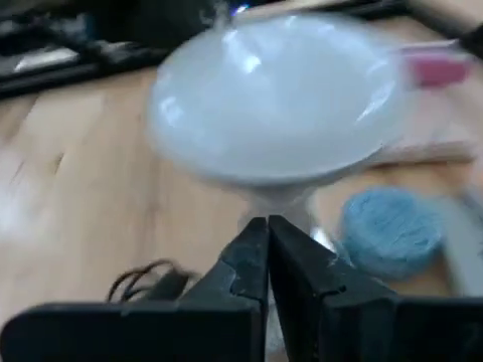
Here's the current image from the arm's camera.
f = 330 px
Do you know how wide the blue tape roll is, in meters? Roughly is fine. Use a full sentence.
The real width of the blue tape roll is roughly 0.06 metres.
Depth reading at the blue tape roll, in meters? Roughly is fine. Tell me briefly.
The depth at the blue tape roll is 0.21 metres.
